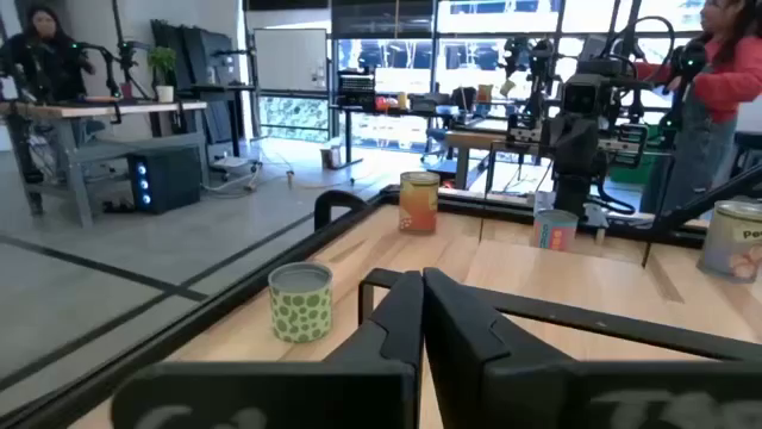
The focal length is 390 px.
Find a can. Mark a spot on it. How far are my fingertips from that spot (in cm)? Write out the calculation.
Where the fingertips would meet: at (420, 286), depth ≈ 11.0 cm
Can: at (419, 182), depth ≈ 64.2 cm
Ahead = object depth - fingertip depth = 64.2 - 11.0 = 53.2 cm
Right of the fingertips ≈ 4.8 cm
Down from the fingertips ≈ -7.8 cm
Distance = √(ahead² + right² + down²) = √(53.2² + 4.8² + (-7.8)²) = 54.0 cm
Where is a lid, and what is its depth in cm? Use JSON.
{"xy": [744, 210], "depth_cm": 52.5}
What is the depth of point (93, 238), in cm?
248.8
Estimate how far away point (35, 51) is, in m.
2.647
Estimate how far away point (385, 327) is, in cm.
7.0
